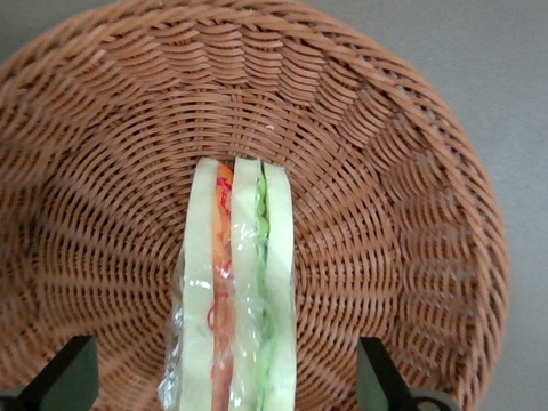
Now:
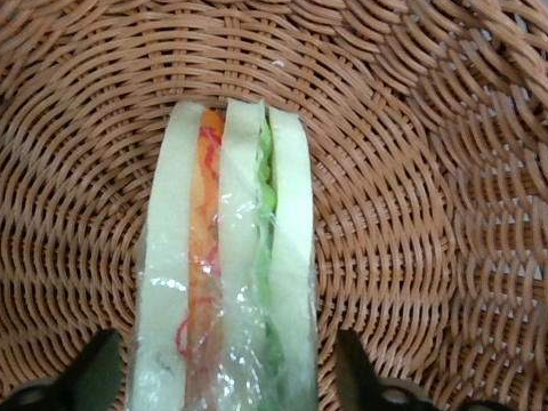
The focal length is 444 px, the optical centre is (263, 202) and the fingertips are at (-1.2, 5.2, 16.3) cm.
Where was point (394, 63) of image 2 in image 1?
[351, 128]
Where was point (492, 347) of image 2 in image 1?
[426, 328]
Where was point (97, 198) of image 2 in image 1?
[140, 224]
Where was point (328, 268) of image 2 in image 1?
[307, 273]
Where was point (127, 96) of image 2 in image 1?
[161, 151]
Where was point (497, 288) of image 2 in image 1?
[427, 286]
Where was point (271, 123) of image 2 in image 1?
[265, 174]
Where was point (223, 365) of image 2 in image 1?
[237, 337]
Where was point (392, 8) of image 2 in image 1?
[346, 95]
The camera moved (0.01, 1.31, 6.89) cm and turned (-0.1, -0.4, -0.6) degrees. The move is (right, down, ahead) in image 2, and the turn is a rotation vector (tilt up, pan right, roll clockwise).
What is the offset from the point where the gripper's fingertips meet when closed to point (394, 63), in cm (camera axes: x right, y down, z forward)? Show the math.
In image 1: (351, 128)
Lens distortion: small
With the camera's turn undone = (351, 128) rotated by (0.1, 0.4, 0.6) degrees = (355, 128)
Parallax in y = 128 - 63 = 65 px
Pixels from centre = 128 - 202 = -74 px
Depth = (focal length * move down - pixels from centre * move ahead) / parallax = (444 * 1.31 - (-74) * 6.89) / 65 = (581.64 - (-509.86)) / 65 = 1091.5 / 65 = 16.8 cm
Right of the camera = (x - centre x) * depth / focal length = (394 - 263) * 16.8 / 444 = 5.0 cm
Down from the camera = (y - centre y) * depth / focal length = (63 - 202) * 16.8 / 444 = -5.3 cm
Offset = (right, down, depth) - fingertips = (5.0, -5.3, 16.8) - (-1.2, 5.2, 16.3) = (6.2, -10.5, 0.5) cm
Would the fingertips close on that exact spot? no
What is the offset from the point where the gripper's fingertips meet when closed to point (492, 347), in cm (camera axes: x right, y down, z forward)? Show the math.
In image 1: (426, 328)
Lens distortion: small
With the camera's turn undone = (426, 328) rotated by (0.1, 0.4, 0.6) degrees = (428, 329)
Parallax in x = 428 - 492 = -64 px
Pixels from centre = 428 - 263 = 165 px
Depth = (focal length * move right - pixels from centre * move ahead) / parallax = (444 * 0.01 - 165 * 6.89) / (-64) = (4.44 - 1136.85) / (-64) = -1132.41 / (-64) = 17.7 cm
Right of the camera = (x - centre x) * depth / focal length = (492 - 263) * 17.7 / 444 = 9.1 cm
Down from the camera = (y - centre y) * depth / focal length = (347 - 202) * 17.7 / 444 = 5.8 cm
Offset = (right, down, depth) - fingertips = (9.1, 5.8, 17.7) - (-1.2, 5.2, 16.3) = (10.3, 0.6, 1.4) cm
Would the fingertips close on that exact spot? no
